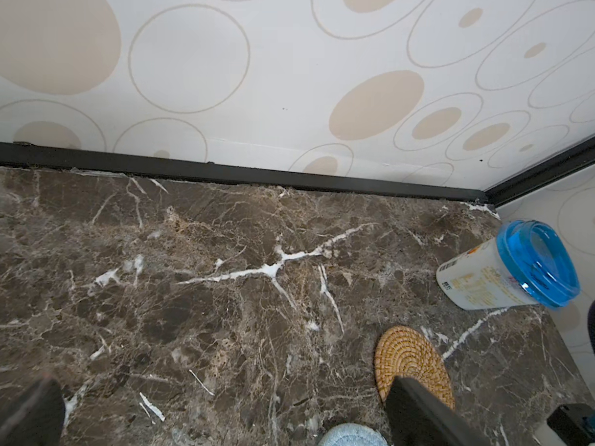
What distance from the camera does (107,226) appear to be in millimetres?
262

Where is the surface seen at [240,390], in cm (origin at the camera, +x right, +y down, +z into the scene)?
(-5.0, 13.3, 28.0)

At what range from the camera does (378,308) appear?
414 millimetres

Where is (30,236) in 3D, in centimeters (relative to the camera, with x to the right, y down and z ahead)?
(-21.1, 1.1, 22.3)

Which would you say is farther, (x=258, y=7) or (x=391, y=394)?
(x=258, y=7)

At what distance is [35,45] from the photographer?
20.1 cm

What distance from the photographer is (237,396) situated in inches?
10.88

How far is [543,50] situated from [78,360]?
517 mm

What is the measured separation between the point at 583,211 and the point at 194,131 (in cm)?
65.8

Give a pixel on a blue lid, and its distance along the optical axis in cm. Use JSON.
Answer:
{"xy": [542, 264], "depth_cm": 42.0}

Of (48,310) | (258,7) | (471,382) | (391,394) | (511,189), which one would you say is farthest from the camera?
(511,189)

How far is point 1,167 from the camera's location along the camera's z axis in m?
0.228

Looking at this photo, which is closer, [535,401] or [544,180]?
[535,401]

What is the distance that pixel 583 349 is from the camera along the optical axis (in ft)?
2.175

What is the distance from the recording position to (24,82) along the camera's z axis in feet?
0.717

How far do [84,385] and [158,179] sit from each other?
17.9cm

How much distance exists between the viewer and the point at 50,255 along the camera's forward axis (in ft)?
0.745

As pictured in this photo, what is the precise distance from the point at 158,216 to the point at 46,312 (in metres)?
0.118
